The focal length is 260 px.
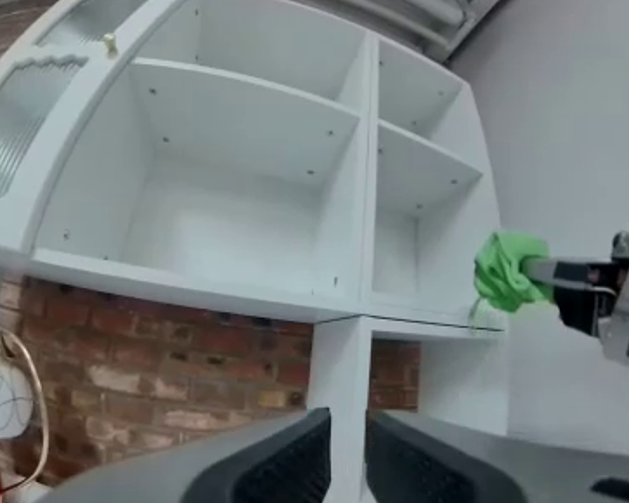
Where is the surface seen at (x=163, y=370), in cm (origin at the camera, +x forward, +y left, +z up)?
(49.5, 32.9, -24.5)

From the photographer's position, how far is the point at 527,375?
0.549 m

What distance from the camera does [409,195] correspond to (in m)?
0.605

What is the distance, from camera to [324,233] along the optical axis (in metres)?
0.505

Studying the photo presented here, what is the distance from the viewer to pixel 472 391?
0.393m

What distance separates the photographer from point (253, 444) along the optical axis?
0.228ft

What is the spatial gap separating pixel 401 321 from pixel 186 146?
1.804 ft

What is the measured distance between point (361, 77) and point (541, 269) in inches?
18.81

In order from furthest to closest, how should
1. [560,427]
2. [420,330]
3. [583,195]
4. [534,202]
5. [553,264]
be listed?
[534,202] → [583,195] → [560,427] → [420,330] → [553,264]

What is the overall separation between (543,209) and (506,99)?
530mm

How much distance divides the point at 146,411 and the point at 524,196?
1204mm

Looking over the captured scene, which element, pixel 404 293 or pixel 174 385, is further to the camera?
pixel 404 293

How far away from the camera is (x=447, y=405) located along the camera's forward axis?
440mm

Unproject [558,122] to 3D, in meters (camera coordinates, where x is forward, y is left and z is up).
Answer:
(0.599, -0.768, 0.448)

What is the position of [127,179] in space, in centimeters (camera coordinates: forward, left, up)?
(44.7, 35.4, 14.1)

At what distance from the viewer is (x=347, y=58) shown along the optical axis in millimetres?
594

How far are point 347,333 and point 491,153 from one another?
97.7 centimetres

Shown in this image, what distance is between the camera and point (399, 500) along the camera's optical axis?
0.069 m

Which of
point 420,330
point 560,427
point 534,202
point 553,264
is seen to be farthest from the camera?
point 534,202

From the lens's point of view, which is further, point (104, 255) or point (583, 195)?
point (583, 195)

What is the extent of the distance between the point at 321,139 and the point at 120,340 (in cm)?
58.8

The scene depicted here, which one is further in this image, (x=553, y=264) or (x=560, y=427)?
(x=560, y=427)

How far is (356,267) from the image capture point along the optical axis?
333 millimetres
